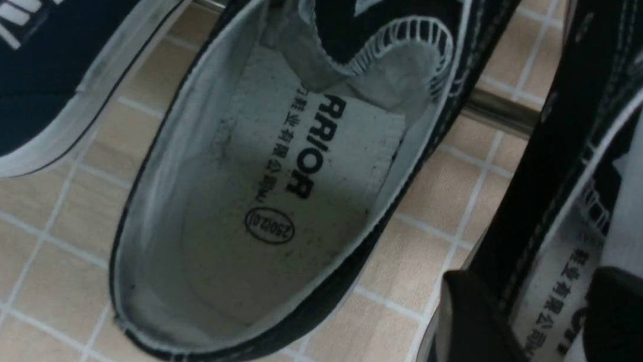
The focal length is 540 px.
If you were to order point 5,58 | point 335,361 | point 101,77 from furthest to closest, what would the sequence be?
point 335,361 > point 101,77 > point 5,58

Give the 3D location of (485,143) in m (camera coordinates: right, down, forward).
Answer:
(0.082, -0.019, 0.272)

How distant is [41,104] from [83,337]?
0.145m

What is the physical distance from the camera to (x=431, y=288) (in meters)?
0.260

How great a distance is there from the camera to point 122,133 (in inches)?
11.53

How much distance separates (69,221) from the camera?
28.6 cm

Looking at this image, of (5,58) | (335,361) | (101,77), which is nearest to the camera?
(5,58)

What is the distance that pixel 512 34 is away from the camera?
0.281 meters

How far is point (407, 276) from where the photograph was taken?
262 millimetres

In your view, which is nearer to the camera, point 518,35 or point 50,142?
point 50,142

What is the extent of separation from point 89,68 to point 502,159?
19.2 centimetres

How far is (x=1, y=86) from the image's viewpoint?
166 millimetres

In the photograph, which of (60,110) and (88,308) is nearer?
(60,110)

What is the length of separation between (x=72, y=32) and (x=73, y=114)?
0.030 m

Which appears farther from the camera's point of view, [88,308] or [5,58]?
[88,308]

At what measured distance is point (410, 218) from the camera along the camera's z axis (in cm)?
26.8

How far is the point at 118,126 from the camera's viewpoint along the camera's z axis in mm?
294

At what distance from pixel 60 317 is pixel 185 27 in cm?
16.8

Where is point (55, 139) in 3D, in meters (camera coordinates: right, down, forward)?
(-0.094, -0.015, 0.190)

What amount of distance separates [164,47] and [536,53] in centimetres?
19.9

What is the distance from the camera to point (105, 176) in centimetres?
28.9

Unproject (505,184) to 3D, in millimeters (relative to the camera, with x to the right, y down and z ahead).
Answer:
(91, 2, 266)

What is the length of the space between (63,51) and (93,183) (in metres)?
0.130
